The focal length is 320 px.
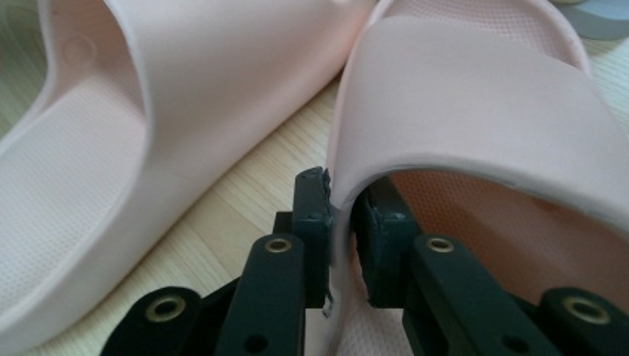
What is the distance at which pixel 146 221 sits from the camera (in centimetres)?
14.2

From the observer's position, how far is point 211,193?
160 millimetres

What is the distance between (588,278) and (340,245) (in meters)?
0.082

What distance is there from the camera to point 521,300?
6.4 cm

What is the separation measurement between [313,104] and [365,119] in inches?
3.23

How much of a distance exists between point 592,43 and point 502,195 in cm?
10.7

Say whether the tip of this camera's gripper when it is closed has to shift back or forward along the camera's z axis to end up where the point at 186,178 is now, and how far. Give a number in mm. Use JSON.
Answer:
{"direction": "forward", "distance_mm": 32}

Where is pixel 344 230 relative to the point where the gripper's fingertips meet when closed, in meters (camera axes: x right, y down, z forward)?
(0.000, 0.006, -0.022)

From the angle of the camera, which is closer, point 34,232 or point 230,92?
point 230,92

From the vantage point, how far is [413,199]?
134 mm

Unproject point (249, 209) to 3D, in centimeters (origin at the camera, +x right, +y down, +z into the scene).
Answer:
(-3.0, 1.5, 15.4)

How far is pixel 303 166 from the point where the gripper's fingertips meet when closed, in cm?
5.1

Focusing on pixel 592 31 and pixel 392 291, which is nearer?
pixel 392 291

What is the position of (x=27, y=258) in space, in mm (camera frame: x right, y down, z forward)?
(-136, 38, 152)

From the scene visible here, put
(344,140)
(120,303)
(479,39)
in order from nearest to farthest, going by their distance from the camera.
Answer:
(344,140) → (479,39) → (120,303)

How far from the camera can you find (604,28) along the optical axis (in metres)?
0.159

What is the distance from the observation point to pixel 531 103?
0.298 feet

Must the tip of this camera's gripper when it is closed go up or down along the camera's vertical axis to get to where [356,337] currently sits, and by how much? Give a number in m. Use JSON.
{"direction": "down", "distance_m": 0.043}

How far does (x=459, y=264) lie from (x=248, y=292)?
42 millimetres

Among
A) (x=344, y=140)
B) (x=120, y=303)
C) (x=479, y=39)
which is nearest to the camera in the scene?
(x=344, y=140)

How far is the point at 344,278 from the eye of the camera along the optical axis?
0.093m

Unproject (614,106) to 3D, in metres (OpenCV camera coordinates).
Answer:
(0.141, -0.034, 0.150)

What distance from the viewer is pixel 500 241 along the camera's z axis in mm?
118

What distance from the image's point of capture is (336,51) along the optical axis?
15.9 cm

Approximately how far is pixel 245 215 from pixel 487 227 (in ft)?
0.340

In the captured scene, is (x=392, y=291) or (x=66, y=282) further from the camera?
(x=66, y=282)

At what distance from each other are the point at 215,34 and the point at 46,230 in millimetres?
129
